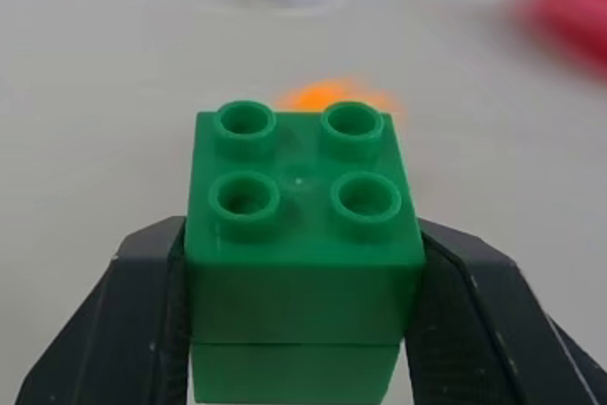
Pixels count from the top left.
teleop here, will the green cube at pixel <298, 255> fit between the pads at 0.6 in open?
no
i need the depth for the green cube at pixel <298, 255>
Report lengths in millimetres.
84 mm
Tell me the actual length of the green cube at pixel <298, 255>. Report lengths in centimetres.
4.6 cm
